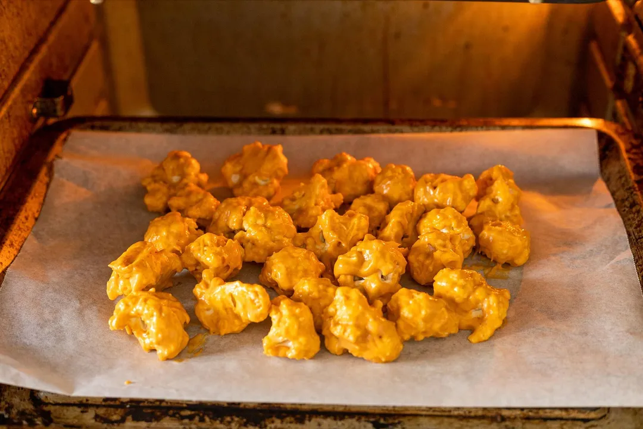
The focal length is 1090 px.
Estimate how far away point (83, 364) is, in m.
0.67
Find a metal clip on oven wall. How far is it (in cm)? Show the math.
Position in the image: (53, 99)
Edge pixels: (34, 118), (69, 83)
Apparent span = √((69 - 34)² + (118 - 83)²) = 49 px
Real span ≈ 3.9 cm
Distance from the camera = focal length × real span / apparent span = 1090 × 3.9 / 49 = 86.8 cm
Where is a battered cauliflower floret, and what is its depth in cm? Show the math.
Position in the image: (153, 322)
Edge pixels: (118, 302), (187, 341)
Apparent span = √((187 - 118)² + (341 - 302)²) = 79 px
Real span ≈ 5.0 cm
Distance from the camera = focal length × real span / apparent span = 1090 × 5.0 / 79 = 69.0 cm
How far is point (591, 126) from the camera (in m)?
0.86
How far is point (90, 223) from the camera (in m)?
0.80
